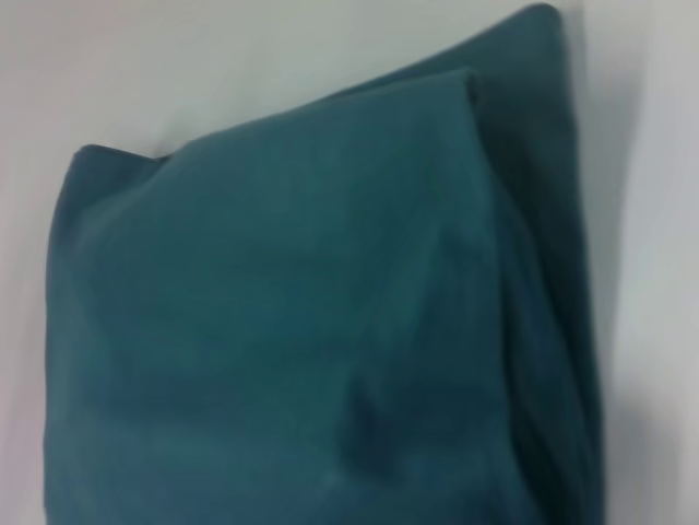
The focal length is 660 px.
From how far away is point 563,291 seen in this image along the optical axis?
0.232 m

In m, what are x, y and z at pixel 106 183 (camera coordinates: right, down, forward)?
(-0.131, -0.043, 0.348)

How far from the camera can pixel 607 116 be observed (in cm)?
24.3

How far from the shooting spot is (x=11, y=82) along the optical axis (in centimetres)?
54.1

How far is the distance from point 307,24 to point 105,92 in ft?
0.579

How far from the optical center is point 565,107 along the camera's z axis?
0.824 ft

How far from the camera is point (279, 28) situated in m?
0.363

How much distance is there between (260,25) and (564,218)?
0.220 m

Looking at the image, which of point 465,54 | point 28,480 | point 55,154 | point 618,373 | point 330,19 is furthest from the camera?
point 55,154

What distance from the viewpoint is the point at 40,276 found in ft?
1.448

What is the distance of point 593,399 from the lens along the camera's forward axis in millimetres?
220

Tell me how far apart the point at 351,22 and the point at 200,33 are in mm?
119

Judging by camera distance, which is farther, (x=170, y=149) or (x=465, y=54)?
(x=170, y=149)

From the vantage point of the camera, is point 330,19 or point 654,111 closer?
point 654,111

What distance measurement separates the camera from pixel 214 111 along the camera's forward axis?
37.8 cm

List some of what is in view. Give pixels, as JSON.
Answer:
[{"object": "blue shirt", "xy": [318, 316]}]

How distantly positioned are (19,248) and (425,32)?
32.7 cm

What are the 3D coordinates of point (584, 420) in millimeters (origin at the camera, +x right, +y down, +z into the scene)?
(75, 51, 220)
